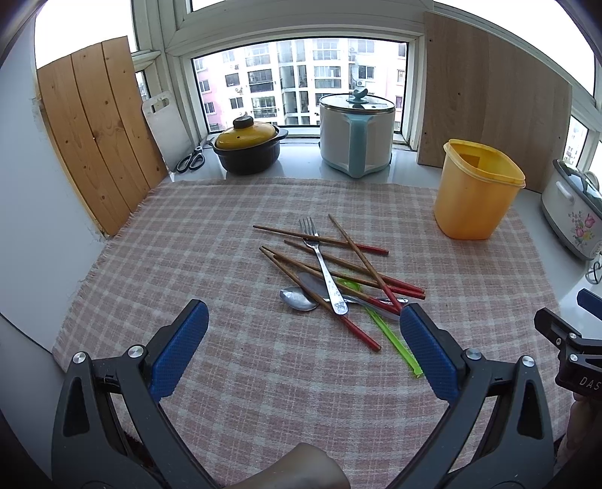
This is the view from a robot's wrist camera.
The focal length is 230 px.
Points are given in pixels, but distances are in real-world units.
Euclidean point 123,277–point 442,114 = 30.2 inches
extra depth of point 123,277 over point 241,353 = 3.3 inches
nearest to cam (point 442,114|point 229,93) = point 442,114
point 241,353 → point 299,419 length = 4.1 inches
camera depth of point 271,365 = 9.2 inches
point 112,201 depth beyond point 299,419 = 8.3 inches
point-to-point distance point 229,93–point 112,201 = 18.5 inches
